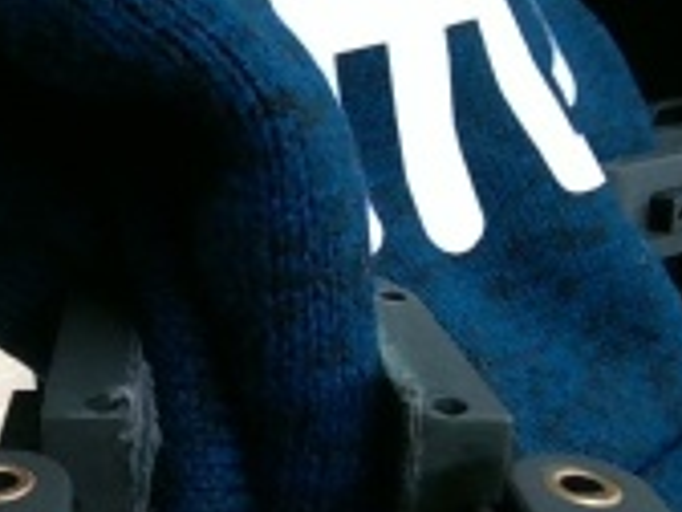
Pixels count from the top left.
* **pixel of the knit:** (111, 168)
* **depth of point (570, 152) (meters):** 0.197
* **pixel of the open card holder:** not in the image
* **camera range to point (168, 30) (meters):** 0.075
